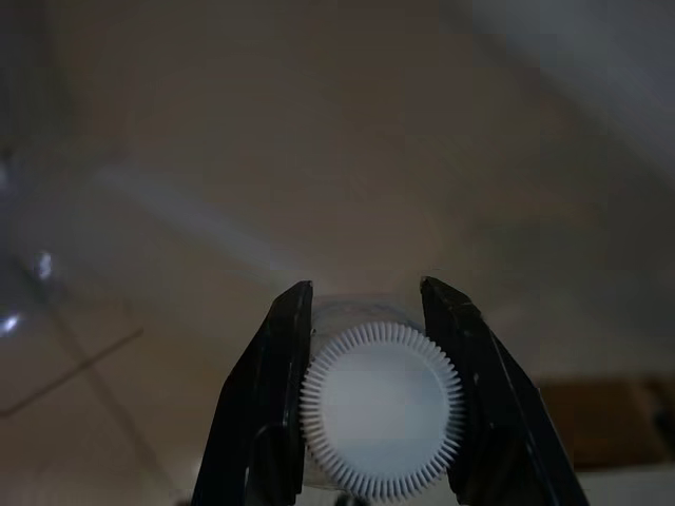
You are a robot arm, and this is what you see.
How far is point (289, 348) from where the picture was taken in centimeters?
That's 7.7 cm.

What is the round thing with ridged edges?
a bottle cap

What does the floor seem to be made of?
glossy tiles

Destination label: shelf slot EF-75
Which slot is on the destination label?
EF-75

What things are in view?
black gripper jaws, white capped bottle, tiled floor

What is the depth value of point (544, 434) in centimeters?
It's roughly 6.7 cm from the lens.

